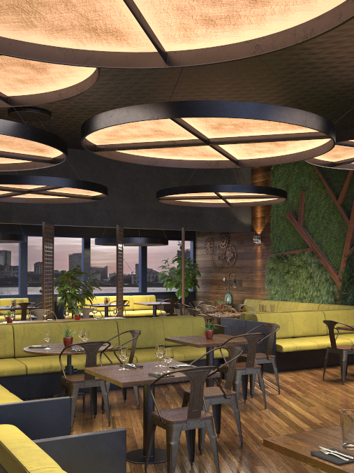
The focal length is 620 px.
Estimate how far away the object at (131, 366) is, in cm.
568.4
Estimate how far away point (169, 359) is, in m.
5.325
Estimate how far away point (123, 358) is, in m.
5.471
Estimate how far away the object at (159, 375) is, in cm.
520.7
